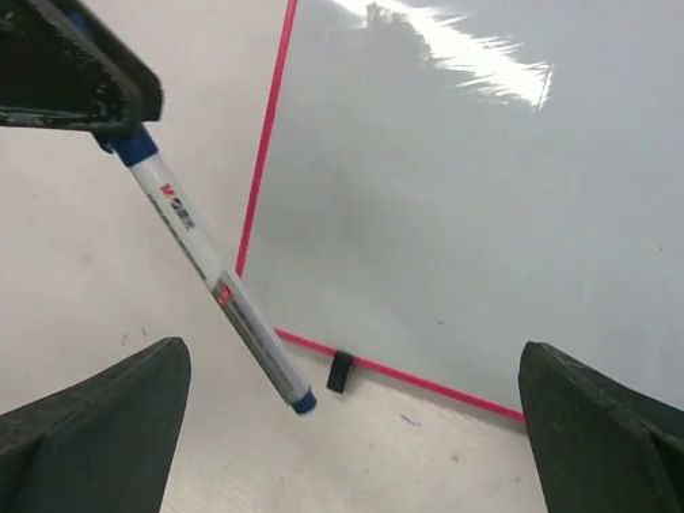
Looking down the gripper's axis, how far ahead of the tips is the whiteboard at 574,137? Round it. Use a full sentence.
The axial distance from the jaws to the whiteboard is 0.20 metres.
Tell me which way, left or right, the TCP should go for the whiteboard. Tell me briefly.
The whiteboard is positioned to the gripper's right.
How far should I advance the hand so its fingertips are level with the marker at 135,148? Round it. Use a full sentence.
The remaining forward travel before the fingers are even with the marker at 135,148 is 0.05 metres.
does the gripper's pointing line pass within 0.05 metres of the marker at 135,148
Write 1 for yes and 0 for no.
0
